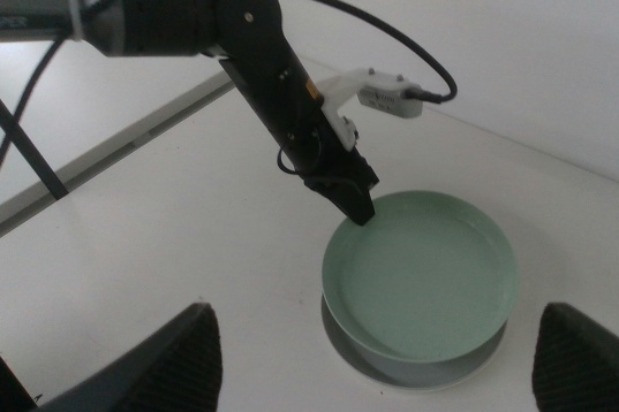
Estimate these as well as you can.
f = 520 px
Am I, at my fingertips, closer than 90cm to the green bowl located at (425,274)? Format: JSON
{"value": true}
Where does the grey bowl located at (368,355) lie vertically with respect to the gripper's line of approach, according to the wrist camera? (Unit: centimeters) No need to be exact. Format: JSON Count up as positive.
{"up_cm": -23}
